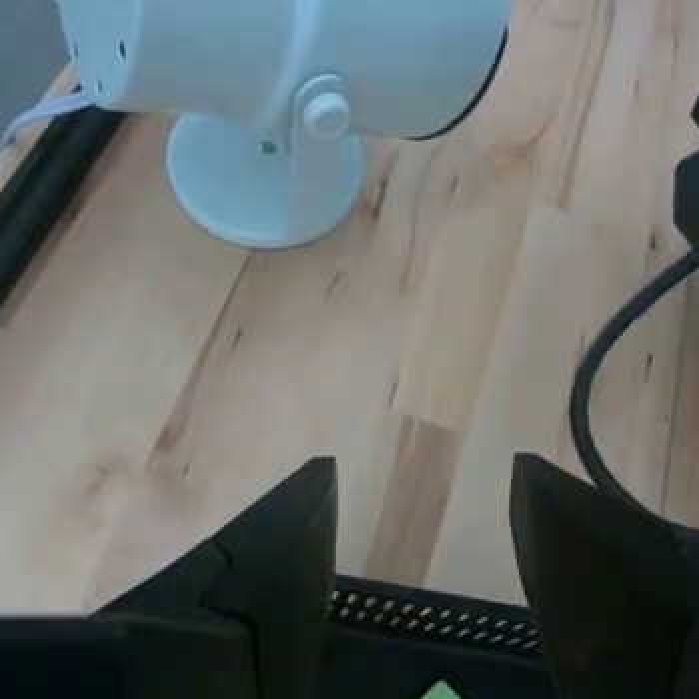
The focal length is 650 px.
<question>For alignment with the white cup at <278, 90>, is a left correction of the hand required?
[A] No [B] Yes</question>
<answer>[B] Yes</answer>
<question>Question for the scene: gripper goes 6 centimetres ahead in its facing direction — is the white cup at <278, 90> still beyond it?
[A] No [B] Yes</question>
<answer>[B] Yes</answer>
